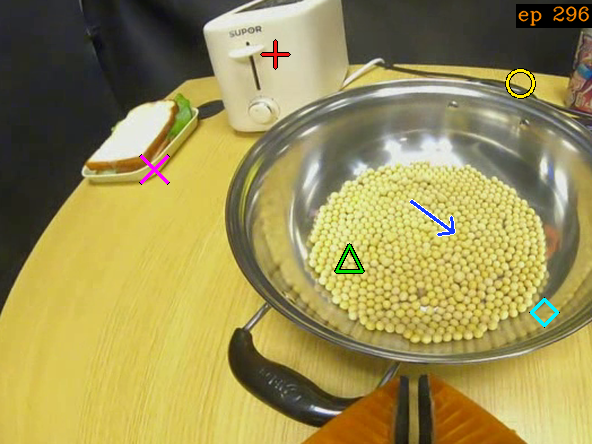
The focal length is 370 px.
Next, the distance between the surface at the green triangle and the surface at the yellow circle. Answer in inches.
15.6 in
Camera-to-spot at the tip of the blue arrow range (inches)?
8.7 in
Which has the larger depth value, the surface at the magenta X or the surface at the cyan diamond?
The surface at the magenta X
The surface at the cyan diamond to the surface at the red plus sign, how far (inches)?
13.0 in
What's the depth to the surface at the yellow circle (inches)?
15.5 in
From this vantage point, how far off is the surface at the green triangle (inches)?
9.1 in
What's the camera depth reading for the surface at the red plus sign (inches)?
12.5 in
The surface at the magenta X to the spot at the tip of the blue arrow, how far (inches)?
12.6 in
